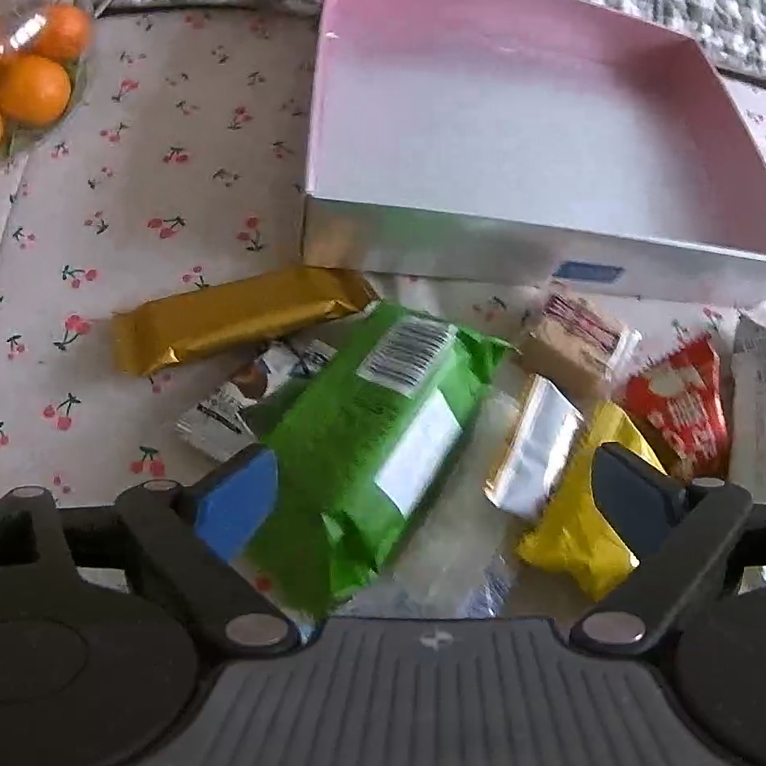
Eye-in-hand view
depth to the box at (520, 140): 12.7 inches
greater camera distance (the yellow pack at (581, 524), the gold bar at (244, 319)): the gold bar
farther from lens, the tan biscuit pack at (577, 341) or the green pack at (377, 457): the tan biscuit pack
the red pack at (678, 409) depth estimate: 8.6 inches
